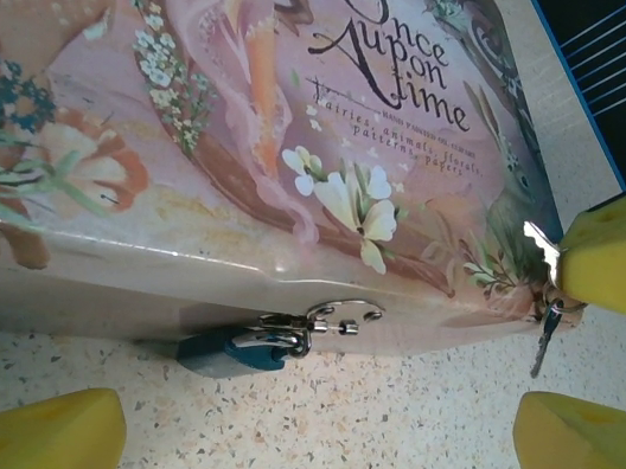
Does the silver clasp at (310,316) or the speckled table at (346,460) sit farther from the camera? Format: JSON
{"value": "speckled table"}
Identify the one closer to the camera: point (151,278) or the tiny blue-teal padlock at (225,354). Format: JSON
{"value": "point (151,278)"}
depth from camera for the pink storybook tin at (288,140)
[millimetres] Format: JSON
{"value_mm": 109}
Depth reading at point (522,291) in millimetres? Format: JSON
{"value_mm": 154}
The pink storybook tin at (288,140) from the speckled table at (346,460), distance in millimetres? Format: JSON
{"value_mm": 142}
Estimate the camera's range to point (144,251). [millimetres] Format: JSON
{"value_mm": 78}
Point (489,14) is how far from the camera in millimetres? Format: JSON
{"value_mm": 229}
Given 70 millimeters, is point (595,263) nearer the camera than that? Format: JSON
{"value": false}
